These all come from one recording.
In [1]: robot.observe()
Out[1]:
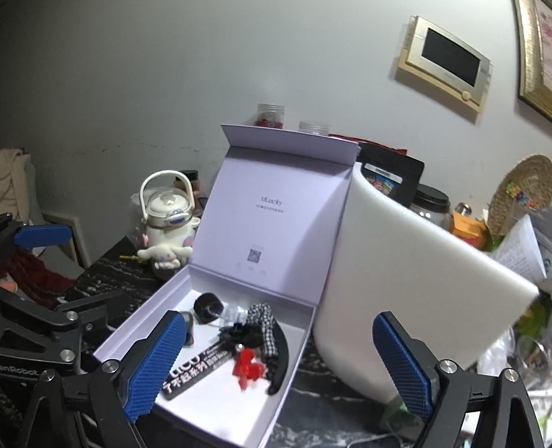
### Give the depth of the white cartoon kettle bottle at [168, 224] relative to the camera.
37.8 centimeters

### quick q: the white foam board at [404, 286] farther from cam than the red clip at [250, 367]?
nope

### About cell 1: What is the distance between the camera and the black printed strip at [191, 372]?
26.2 centimeters

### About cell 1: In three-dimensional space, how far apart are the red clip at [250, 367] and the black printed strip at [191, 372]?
7.6 centimeters

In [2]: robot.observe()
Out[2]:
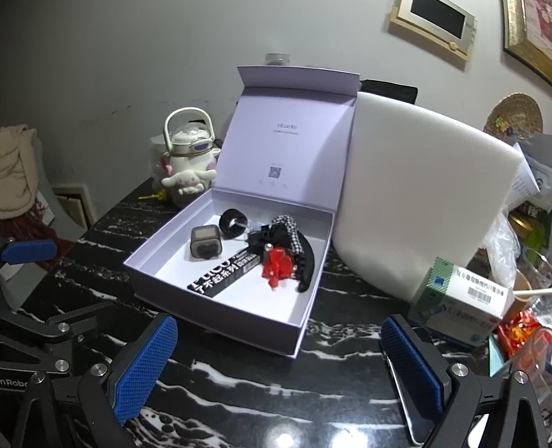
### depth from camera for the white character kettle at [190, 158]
41.5 centimeters

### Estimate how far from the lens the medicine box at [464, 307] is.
21.9 centimeters

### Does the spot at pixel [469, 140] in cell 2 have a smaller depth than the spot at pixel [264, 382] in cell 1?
yep

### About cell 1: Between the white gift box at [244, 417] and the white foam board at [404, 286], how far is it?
23.4 centimeters

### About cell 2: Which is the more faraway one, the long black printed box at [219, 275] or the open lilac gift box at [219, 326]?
the long black printed box

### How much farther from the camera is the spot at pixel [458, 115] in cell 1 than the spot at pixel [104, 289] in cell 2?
14.8 centimeters

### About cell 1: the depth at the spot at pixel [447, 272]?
17.0 centimeters

